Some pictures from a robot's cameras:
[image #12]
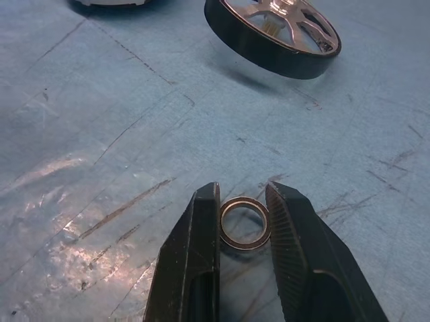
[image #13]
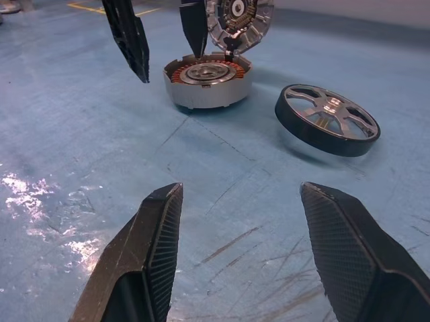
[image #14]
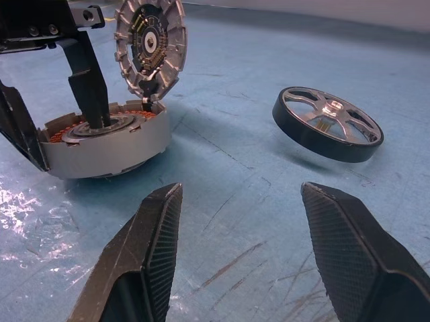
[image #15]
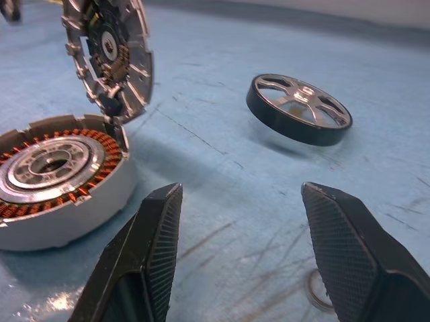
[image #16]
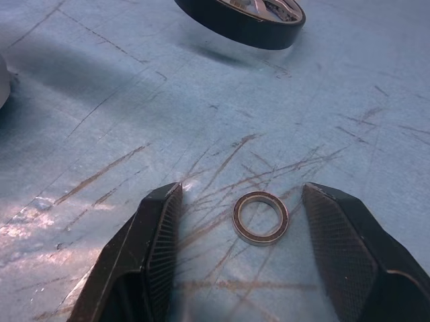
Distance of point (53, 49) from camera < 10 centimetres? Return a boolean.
false
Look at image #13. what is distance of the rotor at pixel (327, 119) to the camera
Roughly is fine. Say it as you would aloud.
twenty-one centimetres
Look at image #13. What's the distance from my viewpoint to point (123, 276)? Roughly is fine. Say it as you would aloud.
six centimetres
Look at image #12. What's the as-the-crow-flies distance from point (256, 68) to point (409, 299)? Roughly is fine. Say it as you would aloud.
fourteen centimetres
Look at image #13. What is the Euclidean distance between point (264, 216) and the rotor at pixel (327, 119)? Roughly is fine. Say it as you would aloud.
ten centimetres
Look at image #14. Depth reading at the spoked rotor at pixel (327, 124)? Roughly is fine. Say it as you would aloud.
twenty centimetres
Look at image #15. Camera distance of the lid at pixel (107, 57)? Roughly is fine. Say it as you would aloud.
sixteen centimetres
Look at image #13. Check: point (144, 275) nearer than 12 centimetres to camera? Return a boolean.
true
